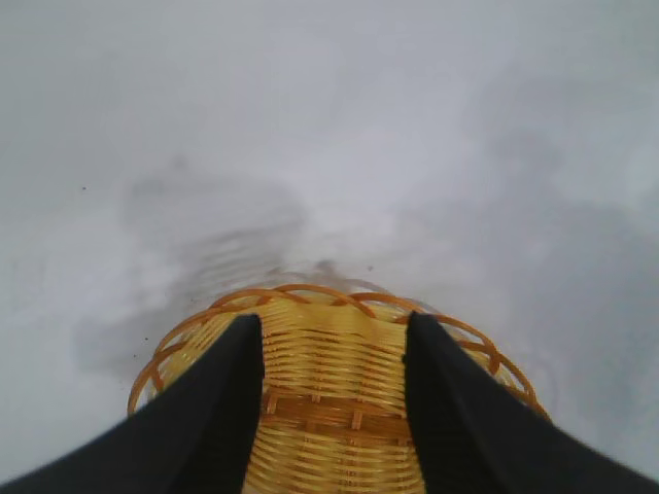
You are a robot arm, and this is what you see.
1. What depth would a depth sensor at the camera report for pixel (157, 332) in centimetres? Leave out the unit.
25.7
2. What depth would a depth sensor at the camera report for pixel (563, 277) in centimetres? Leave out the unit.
27.2
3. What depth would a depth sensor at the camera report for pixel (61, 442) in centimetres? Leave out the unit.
25.1
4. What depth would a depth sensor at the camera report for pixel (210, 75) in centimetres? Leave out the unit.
26.8
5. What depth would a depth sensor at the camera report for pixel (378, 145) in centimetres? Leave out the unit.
27.2
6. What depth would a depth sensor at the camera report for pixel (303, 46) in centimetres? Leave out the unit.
27.3
